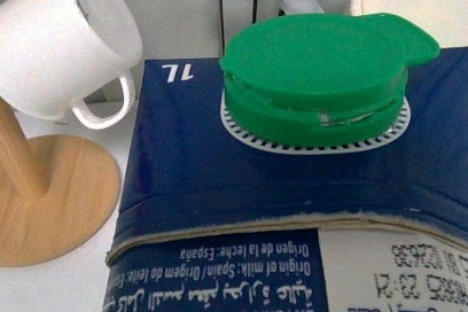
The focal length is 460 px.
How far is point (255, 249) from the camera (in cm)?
6.6
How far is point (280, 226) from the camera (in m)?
0.07
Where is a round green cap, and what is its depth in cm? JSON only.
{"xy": [319, 79], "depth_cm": 7.3}
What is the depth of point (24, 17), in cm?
23.4
